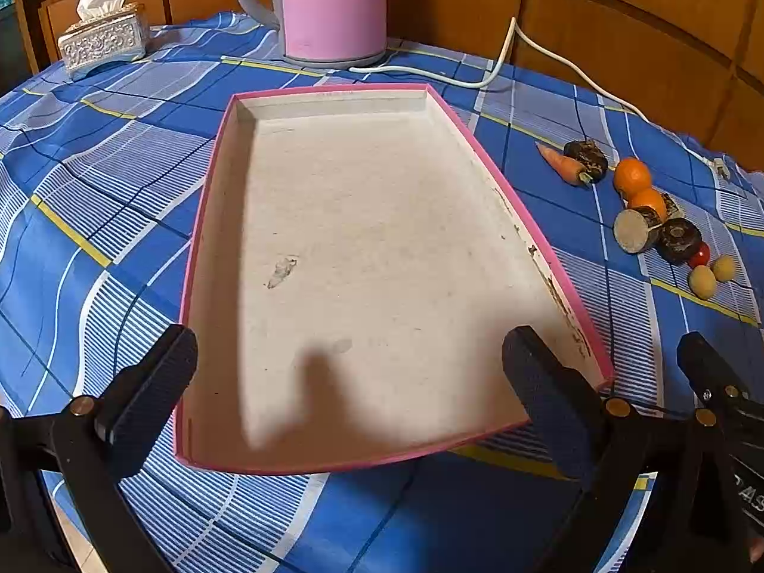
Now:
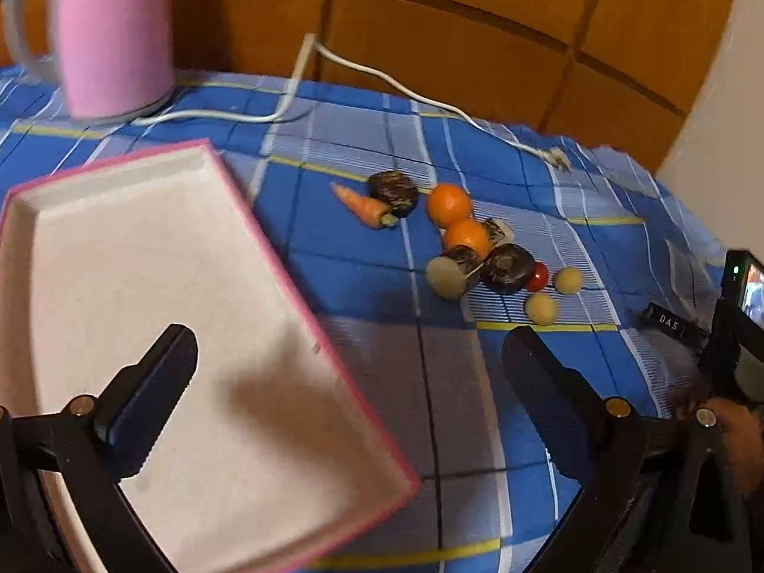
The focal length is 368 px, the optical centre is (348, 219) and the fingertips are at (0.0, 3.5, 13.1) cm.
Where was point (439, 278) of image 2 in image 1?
[624, 230]
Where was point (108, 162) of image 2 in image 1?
[338, 88]
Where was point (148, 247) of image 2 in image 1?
[375, 160]
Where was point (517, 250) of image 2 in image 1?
[688, 223]
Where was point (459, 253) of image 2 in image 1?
[643, 210]
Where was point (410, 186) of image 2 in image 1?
[601, 155]
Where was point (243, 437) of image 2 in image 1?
[456, 317]
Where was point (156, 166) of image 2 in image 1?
[380, 100]
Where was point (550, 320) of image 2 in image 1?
[708, 295]
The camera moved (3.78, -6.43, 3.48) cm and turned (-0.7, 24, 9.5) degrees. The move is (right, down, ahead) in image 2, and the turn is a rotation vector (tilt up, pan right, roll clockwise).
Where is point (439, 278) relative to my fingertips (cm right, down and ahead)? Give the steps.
Match in image 1: (624, 230)
Lens distortion: too large to triangulate
Depth ≈ 25.6 cm
Right of the camera ≈ 6.5 cm
Down from the camera ≈ 4.2 cm
Offset = (right, down, depth) - fingertips = (6.5, 4.2, 25.6) - (0.0, 3.5, 13.1) = (6.5, 0.7, 12.5) cm
Would the fingertips close on that exact spot? no
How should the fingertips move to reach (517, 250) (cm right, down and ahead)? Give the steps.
Match in image 1: (688, 223)
Lens distortion: too large to triangulate
Depth ≈ 27.6 cm
Right of the camera ≈ 13.8 cm
Down from the camera ≈ 2.5 cm
Offset = (right, down, depth) - fingertips = (13.8, 2.5, 27.6) - (0.0, 3.5, 13.1) = (13.8, -1.0, 14.5) cm
Would the fingertips close on that exact spot? no
